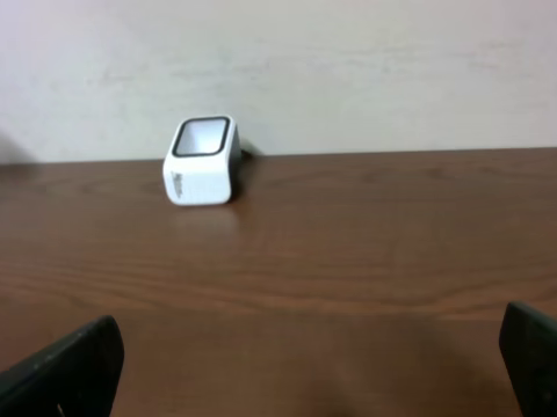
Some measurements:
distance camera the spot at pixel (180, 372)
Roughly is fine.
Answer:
It's 0.29 metres away.
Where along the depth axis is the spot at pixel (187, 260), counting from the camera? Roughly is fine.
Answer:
Estimated at 0.41 metres.
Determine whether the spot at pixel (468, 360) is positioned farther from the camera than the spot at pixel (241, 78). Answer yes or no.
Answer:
No.
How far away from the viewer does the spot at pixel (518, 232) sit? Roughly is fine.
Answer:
Roughly 0.37 metres.
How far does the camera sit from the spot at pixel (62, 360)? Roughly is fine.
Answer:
Somewhere near 0.08 metres.
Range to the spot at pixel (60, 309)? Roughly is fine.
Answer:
Approximately 0.37 metres.
